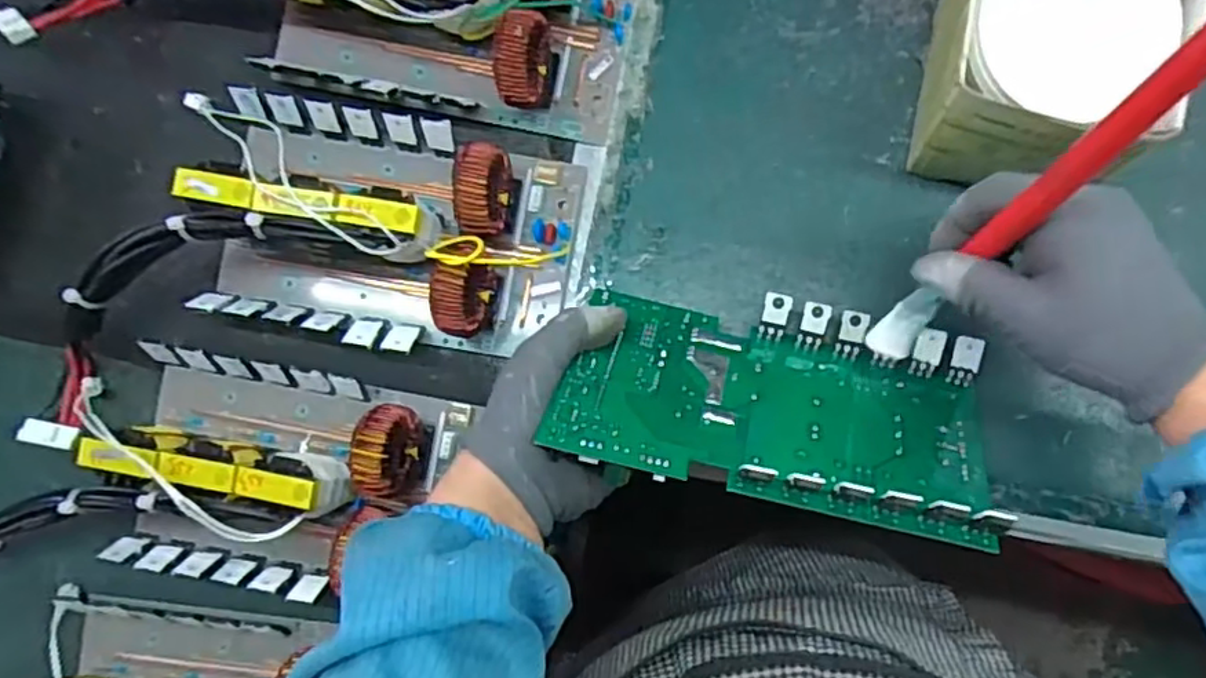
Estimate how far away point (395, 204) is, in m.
0.417
